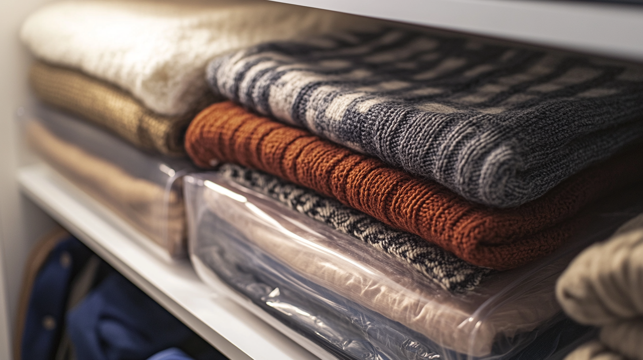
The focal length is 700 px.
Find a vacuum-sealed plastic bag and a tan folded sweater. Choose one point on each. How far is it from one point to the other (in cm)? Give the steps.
Vacuum-sealed plastic bag: at (115, 175), depth ≈ 97.9 cm
Tan folded sweater: at (112, 108), depth ≈ 93.5 cm
Offset across the image ≈ 9.0 cm
Depth offset = 97.9 - 93.5 = 4.4 cm
Distance = sqrt(offset across the image^2 + depth offset^2) = sqrt(9.0^2 + 4.4^2) = 10.0 cm
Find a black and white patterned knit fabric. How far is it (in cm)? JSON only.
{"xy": [364, 229], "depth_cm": 72.3}
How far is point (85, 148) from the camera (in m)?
1.044
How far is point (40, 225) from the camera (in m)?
1.246
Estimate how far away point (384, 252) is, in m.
0.709
